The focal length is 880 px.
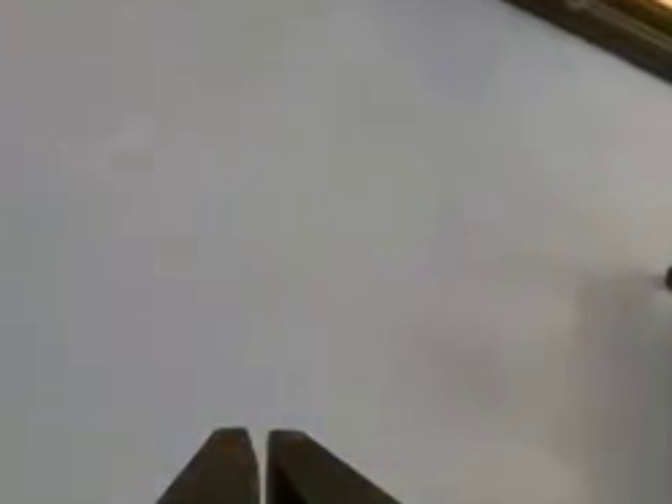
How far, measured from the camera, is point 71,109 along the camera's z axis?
1.206 feet

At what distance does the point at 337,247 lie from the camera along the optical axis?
1.261 ft

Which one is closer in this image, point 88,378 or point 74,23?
point 88,378

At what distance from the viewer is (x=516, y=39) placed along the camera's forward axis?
59.8cm

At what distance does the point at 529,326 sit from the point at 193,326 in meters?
0.162

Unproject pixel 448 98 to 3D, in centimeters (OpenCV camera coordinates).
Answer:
(5.9, -8.3, 50.9)

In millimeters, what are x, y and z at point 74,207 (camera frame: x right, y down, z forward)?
(-101, -17, 332)

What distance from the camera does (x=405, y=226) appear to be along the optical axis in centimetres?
41.6

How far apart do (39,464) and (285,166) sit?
0.638 feet

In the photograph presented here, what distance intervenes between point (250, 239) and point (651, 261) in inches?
9.18

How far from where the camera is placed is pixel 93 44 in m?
0.404

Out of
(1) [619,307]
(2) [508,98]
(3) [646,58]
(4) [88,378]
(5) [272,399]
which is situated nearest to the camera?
(4) [88,378]

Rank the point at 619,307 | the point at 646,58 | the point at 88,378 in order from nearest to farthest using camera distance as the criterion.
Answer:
the point at 88,378, the point at 619,307, the point at 646,58

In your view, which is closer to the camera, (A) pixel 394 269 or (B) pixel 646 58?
(A) pixel 394 269

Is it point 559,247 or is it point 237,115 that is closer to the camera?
point 237,115

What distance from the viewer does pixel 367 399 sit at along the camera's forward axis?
0.335 meters

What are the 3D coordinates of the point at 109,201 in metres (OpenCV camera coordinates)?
(-0.090, -0.020, 0.342)

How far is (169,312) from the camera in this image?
0.318m

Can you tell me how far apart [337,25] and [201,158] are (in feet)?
0.536

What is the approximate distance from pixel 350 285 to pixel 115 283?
0.102 metres

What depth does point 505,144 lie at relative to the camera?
503mm

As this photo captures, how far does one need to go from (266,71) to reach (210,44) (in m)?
0.031

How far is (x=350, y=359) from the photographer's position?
34.5 centimetres
